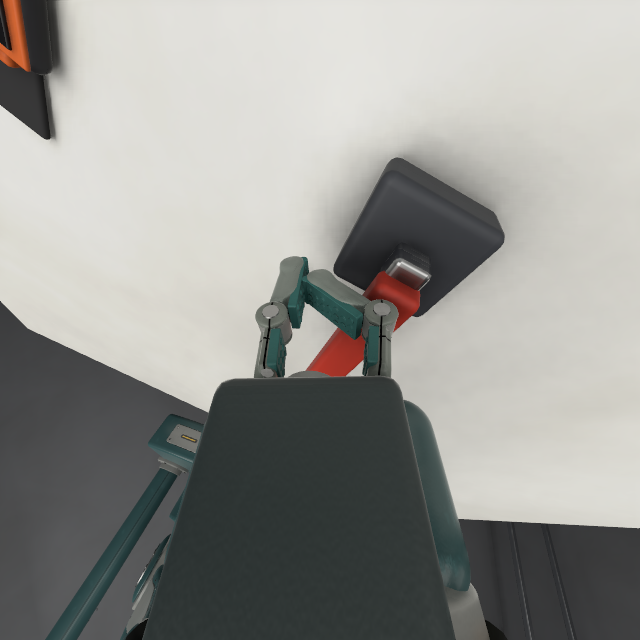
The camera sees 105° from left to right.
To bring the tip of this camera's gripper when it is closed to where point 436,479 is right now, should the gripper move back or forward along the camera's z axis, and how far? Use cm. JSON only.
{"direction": "back", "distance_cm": 7.0}

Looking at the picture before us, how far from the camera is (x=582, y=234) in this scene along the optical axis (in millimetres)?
116

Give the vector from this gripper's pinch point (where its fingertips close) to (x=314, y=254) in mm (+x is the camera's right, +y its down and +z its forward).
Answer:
(-4, -27, 50)

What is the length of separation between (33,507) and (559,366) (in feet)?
6.914

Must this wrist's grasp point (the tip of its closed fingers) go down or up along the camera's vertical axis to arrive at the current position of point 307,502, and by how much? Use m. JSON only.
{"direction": "down", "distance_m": 0.041}

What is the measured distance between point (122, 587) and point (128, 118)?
193.3cm

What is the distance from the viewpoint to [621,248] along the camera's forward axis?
0.379 feet

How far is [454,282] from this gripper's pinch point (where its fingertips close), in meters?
0.066

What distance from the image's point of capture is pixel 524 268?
134 mm

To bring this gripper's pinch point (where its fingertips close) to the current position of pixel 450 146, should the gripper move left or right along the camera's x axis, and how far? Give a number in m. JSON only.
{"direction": "right", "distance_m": 0.058}

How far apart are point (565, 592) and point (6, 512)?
3.054 meters

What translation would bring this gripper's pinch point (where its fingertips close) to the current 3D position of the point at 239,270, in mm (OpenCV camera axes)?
(-66, -22, 83)

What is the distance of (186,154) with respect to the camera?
0.483 ft

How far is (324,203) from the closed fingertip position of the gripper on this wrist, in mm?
55

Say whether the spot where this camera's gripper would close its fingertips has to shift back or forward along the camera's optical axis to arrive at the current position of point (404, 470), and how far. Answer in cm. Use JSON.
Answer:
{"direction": "back", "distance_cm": 8.7}

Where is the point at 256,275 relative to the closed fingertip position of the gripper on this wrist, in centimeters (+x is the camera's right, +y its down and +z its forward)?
(-5.2, -1.8, 8.1)

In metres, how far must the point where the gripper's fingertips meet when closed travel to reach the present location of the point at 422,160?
0.074

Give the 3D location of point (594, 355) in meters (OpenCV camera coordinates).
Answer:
(0.177, 0.023, 0.158)

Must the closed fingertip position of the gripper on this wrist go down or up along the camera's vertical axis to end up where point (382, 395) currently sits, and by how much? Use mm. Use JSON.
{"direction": "down", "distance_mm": 30}

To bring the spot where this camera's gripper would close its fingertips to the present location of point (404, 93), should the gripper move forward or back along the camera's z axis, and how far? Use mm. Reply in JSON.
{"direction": "back", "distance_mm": 17}
